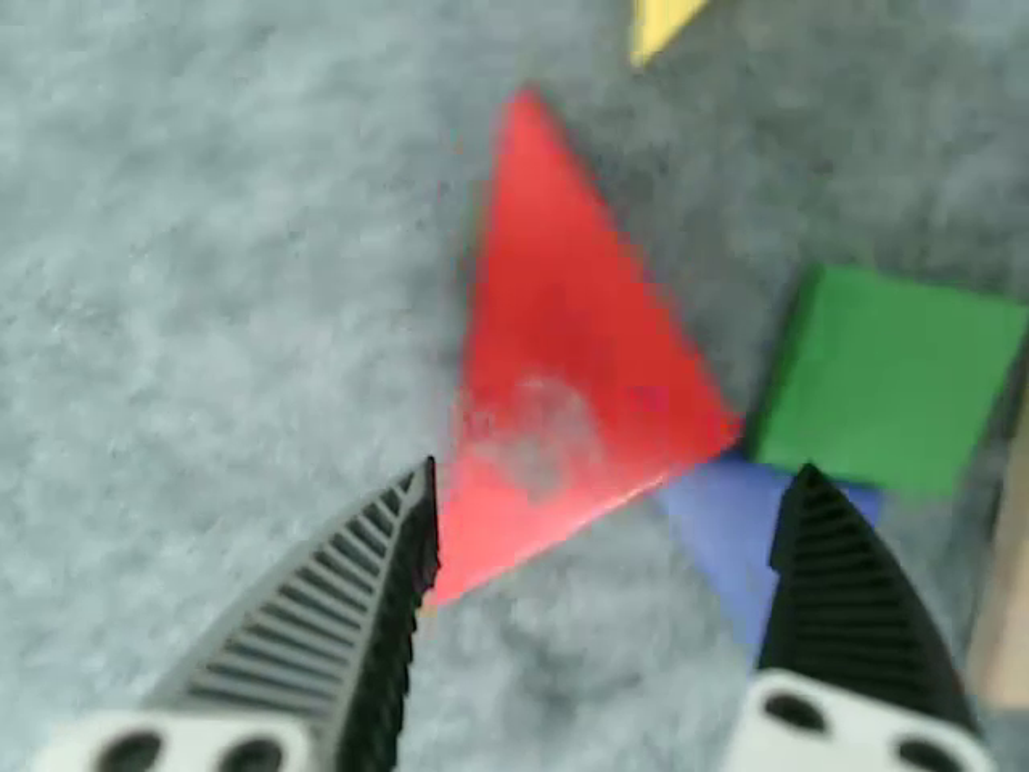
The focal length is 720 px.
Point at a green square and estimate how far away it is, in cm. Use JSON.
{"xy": [891, 365], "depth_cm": 13.0}
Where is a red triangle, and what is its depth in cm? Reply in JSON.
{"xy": [587, 386], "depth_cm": 13.7}
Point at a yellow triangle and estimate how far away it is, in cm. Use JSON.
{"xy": [648, 23], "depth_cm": 12.2}
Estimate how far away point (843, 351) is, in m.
0.13
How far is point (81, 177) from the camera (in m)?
0.13
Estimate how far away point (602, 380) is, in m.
0.14
